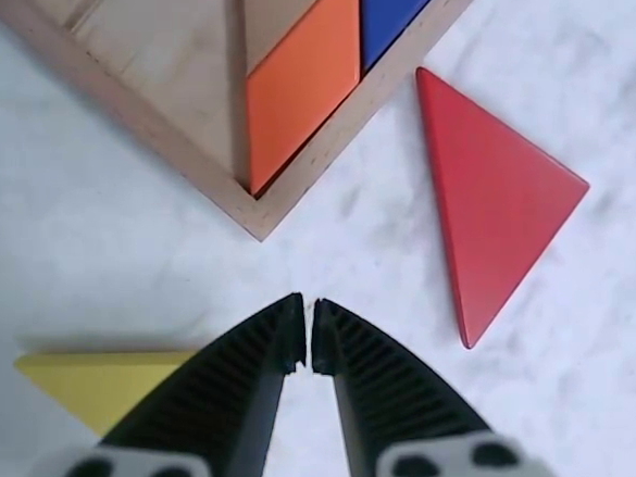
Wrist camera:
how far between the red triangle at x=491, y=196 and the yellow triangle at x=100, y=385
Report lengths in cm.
14.8 centimetres
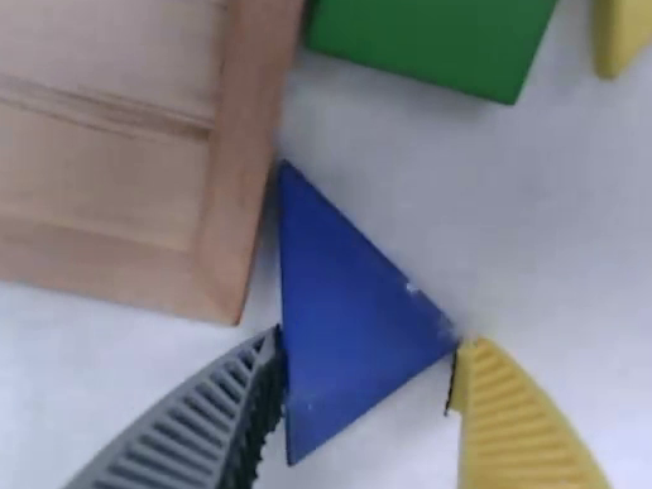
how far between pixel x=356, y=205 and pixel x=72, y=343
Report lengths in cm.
6.7 centimetres
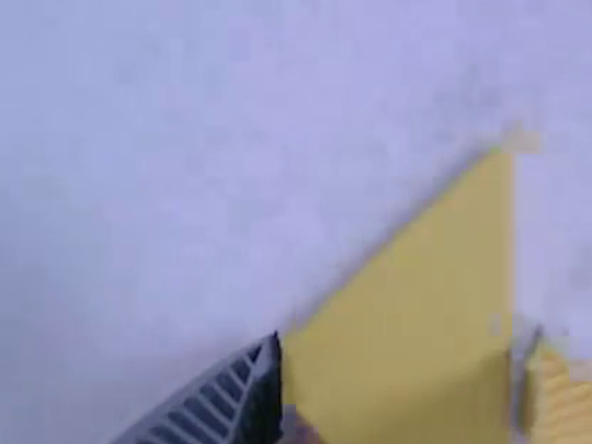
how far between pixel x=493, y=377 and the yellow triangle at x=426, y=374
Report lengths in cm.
1.2 centimetres
